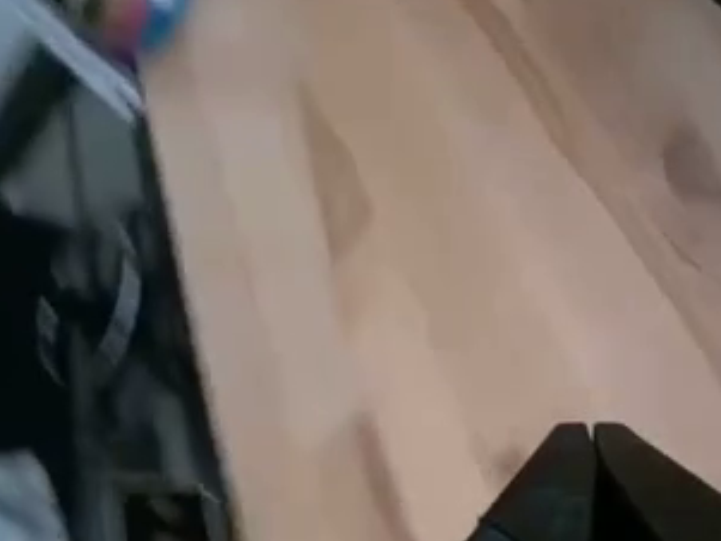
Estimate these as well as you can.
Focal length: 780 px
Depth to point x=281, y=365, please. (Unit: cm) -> About 36.7 centimetres.
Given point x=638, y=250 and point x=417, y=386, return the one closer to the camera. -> Point x=638, y=250.
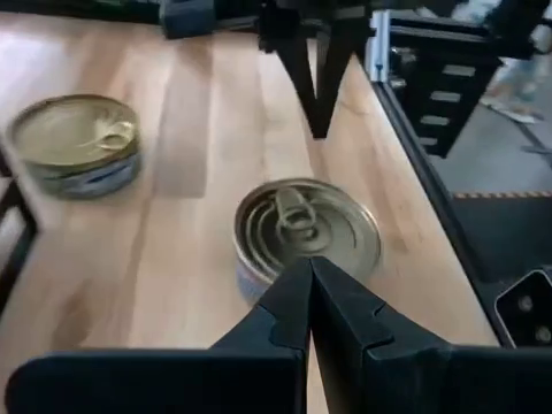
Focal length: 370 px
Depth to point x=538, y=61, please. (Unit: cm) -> About 201.2 centimetres.
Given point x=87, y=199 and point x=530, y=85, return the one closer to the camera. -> Point x=87, y=199.
